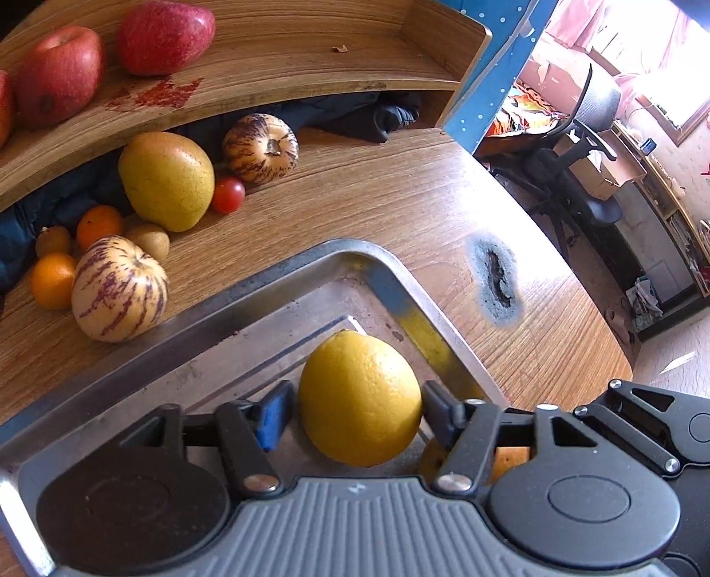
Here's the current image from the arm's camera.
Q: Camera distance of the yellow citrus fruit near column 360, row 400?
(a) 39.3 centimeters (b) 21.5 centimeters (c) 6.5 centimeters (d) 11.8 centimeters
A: d
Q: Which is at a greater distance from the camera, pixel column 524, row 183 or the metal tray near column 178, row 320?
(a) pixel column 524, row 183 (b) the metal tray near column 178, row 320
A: a
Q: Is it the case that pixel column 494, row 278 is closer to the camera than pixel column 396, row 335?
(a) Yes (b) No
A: b
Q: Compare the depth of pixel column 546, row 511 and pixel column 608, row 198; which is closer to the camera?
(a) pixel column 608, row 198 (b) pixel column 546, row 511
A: b
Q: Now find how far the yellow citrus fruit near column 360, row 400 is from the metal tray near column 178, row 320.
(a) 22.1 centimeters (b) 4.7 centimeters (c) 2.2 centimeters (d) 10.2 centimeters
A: d
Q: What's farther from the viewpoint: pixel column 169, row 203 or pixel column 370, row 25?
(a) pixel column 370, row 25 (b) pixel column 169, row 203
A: a
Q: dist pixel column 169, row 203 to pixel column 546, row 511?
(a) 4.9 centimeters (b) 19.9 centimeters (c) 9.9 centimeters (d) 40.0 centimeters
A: b
